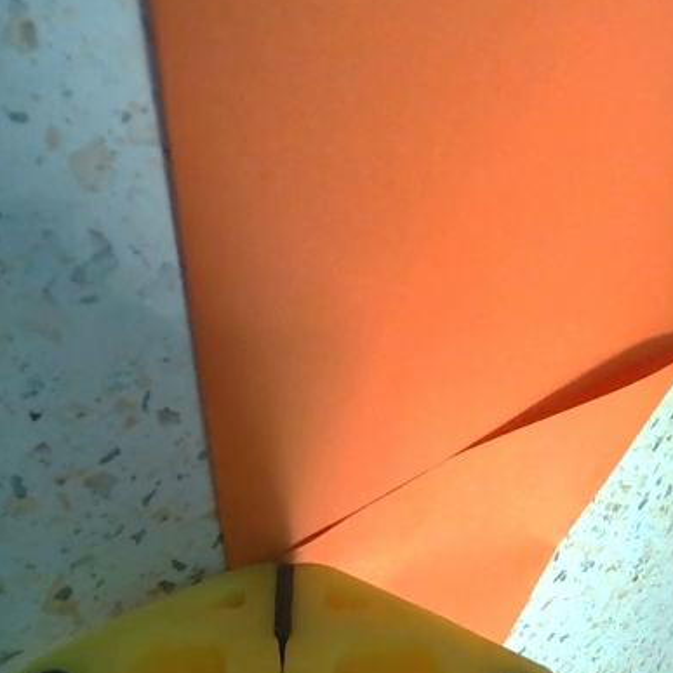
Would moving the gripper 30 millimetres in its pointing direction leave it still before the thin bright-orange creased paper sheet @ (446, 143)?
no
Calculate the end-effector-frame translation, excluding approach, that aligns the gripper with the thin bright-orange creased paper sheet @ (446, 143). Write numbers in words.
right eighteen millimetres, then up fifty-nine millimetres
